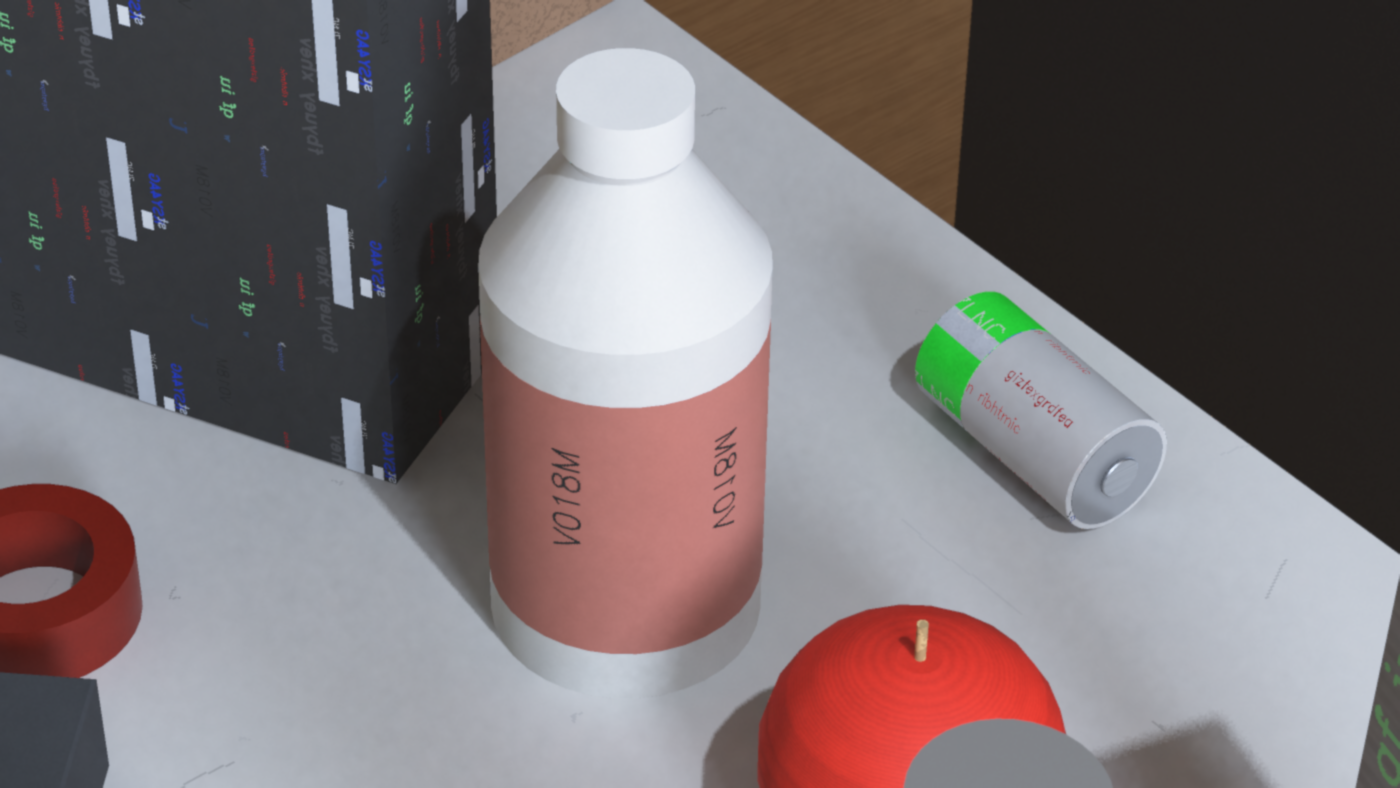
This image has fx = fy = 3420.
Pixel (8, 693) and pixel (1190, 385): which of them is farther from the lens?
Pixel (1190, 385).
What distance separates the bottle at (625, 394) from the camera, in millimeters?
750 millimetres.
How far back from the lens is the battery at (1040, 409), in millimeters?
849 millimetres.
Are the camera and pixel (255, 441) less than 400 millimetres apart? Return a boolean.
False
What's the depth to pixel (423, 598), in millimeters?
838 millimetres.
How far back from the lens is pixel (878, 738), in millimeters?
726 millimetres.
